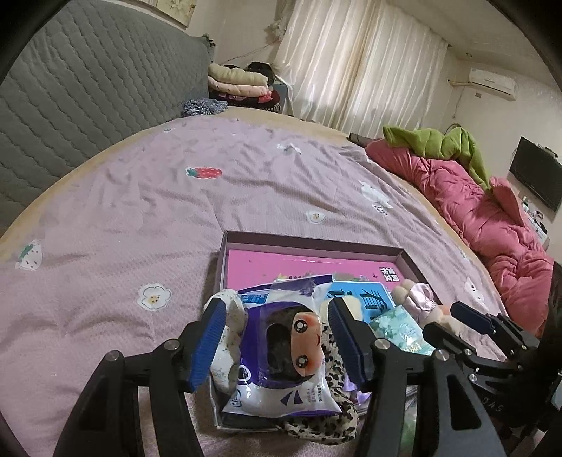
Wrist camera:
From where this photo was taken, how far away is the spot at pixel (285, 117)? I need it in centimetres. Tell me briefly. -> Somewhere near 133.0 cm.
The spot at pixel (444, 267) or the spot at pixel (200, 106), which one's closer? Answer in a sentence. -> Pretty sure it's the spot at pixel (444, 267).
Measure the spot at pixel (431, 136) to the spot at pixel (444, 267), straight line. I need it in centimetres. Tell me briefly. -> 82.0 cm or so.
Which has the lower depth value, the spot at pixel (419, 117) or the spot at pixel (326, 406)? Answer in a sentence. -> The spot at pixel (326, 406) is closer to the camera.
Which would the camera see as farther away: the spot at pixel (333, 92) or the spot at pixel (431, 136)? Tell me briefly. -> The spot at pixel (333, 92), I'd say.
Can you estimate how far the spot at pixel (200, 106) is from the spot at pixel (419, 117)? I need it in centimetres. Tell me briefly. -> Straight line: 295.4 cm.
